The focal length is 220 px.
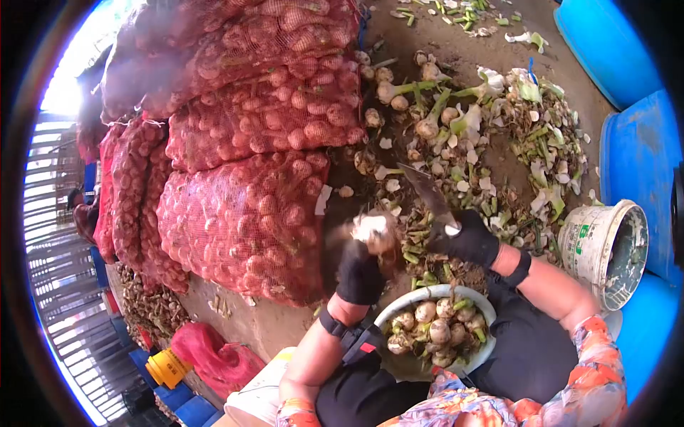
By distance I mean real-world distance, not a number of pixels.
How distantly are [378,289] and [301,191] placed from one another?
28.4 centimetres

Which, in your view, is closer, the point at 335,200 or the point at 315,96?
the point at 315,96

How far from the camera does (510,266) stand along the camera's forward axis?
0.829 feet

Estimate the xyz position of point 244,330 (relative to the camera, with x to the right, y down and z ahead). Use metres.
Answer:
(-0.442, 0.453, 0.694)

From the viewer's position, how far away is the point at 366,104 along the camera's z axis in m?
0.512

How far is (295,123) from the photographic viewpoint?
45.4 centimetres

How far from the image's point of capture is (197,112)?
1.435 ft

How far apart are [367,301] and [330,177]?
0.369 metres

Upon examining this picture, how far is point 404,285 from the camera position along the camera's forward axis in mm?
550

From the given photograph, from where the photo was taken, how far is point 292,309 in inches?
24.90

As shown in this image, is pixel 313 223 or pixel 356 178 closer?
pixel 313 223

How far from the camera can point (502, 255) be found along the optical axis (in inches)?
10.27

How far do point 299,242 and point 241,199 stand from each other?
0.557ft

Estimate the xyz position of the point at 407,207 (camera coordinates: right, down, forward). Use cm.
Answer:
(12.1, -2.2, 51.7)

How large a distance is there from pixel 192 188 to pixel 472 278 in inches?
32.28

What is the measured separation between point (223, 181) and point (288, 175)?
18.3 cm

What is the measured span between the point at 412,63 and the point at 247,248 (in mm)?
645

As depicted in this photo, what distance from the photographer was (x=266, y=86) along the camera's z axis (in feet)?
1.382

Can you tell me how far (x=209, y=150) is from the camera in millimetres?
483

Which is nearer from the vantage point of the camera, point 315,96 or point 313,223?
point 315,96

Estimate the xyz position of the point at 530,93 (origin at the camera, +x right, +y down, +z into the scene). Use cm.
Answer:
(43.8, -31.0, 34.9)
